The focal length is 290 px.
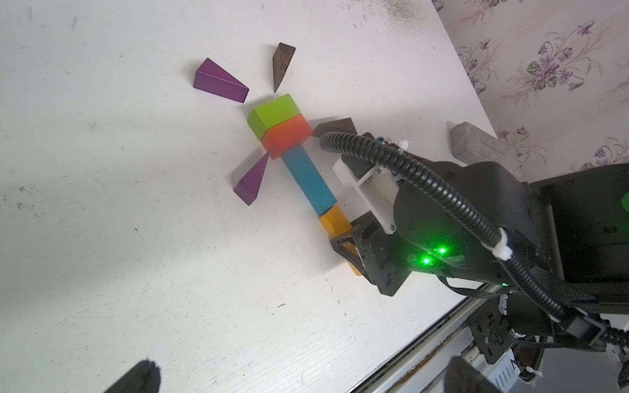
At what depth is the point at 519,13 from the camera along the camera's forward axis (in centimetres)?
67.6

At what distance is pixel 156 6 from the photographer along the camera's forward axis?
370 millimetres

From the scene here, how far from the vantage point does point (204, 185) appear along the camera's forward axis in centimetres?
32.8

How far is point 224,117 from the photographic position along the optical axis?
0.37m

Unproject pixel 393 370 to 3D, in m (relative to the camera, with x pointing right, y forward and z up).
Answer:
(0.101, 0.373, -0.212)

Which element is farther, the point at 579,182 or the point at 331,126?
the point at 331,126

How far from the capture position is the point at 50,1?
0.31 m

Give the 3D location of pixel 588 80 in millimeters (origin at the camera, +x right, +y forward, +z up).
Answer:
(545, 615, 216)

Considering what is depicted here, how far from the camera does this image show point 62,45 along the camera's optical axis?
0.991ft

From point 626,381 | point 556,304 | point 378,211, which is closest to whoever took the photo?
point 556,304

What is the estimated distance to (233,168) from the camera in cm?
35.2

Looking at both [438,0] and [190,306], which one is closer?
[190,306]

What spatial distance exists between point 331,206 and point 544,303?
242mm

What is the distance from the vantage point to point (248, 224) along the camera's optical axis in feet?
1.11

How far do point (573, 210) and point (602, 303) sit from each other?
2.23 inches

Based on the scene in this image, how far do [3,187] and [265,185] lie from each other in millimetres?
243

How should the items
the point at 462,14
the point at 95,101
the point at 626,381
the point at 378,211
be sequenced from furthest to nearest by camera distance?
the point at 462,14 → the point at 626,381 → the point at 95,101 → the point at 378,211

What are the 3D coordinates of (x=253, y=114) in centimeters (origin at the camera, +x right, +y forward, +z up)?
(-7.8, 36.4, 9.5)

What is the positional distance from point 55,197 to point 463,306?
0.56 m

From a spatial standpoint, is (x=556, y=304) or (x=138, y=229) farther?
(x=138, y=229)

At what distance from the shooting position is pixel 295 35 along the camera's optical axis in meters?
0.47

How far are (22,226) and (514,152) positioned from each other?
2.558ft

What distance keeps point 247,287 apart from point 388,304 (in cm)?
19.9
